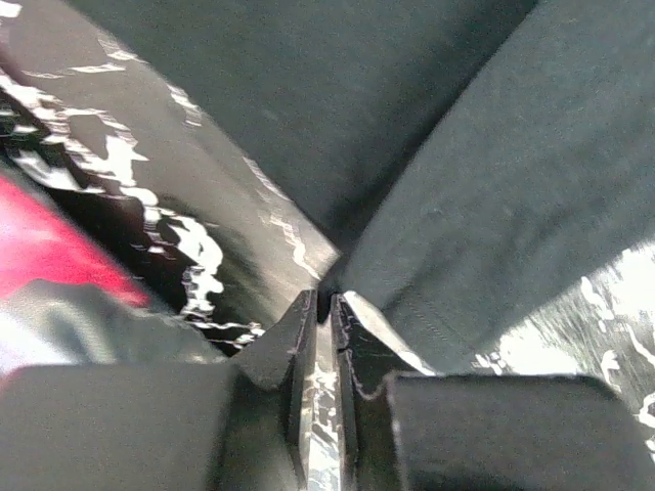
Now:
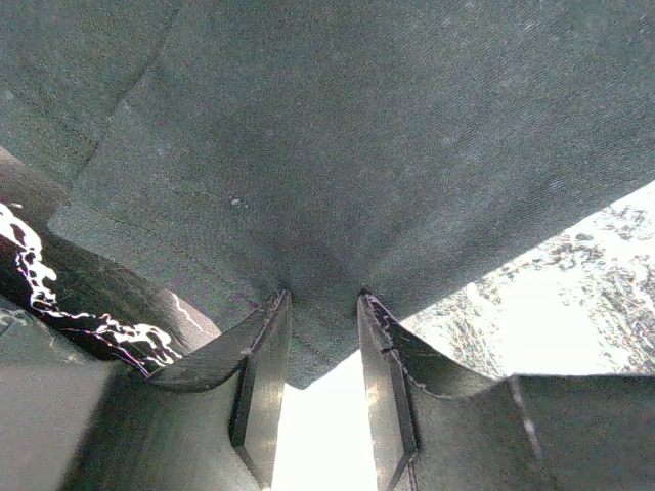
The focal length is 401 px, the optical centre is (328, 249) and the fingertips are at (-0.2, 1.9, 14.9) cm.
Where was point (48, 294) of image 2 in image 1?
[206, 306]
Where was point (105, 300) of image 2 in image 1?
[260, 310]
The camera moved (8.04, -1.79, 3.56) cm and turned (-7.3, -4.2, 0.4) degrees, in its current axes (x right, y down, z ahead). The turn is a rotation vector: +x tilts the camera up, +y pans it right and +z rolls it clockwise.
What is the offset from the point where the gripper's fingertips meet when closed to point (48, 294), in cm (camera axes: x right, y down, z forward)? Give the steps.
Match in image 1: (206, 306)
Lens distortion: small
Corrected for the turn = (206, 306) rotated by (7.3, 4.2, -0.4) degrees = (239, 255)
Parallax in x = 239 - 48 = 191 px
Pixels from centre = 239 - 328 = -89 px
Depth = (focal length * move right - pixels from centre * move ahead) / parallax = (401 * 8.04 - (-89) * 3.56) / 191 = (3224.04 - (-316.84)) / 191 = 3540.88 / 191 = 18.5 cm
Right of the camera ~ -13.1 cm
Down from the camera ~ 2.1 cm
Offset = (right, down, depth) - fingertips = (-13.1, 2.1, 18.5) - (-0.2, 1.9, 14.9) = (-12.9, 0.2, 3.6) cm
Between the fingers? no
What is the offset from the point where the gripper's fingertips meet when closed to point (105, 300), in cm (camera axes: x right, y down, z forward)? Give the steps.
Match in image 1: (260, 310)
Lens distortion: small
Corrected for the turn = (260, 310) rotated by (7.3, 4.2, -0.4) degrees = (291, 258)
Parallax in x = 291 - 105 = 186 px
Pixels from centre = 291 - 328 = -37 px
Depth = (focal length * move right - pixels from centre * move ahead) / parallax = (401 * 8.04 - (-37) * 3.56) / 186 = (3224.04 - (-131.72)) / 186 = 3355.76 / 186 = 18.0 cm
Right of the camera = (x - centre x) * depth / focal length = (105 - 328) * 18.0 / 401 = -10.0 cm
Down from the camera = (y - centre y) * depth / focal length = (300 - 249) * 18.0 / 401 = 2.3 cm
Offset = (right, down, depth) - fingertips = (-10.0, 2.3, 18.0) - (-0.2, 1.9, 14.9) = (-9.8, 0.4, 3.1) cm
Between the fingers? no
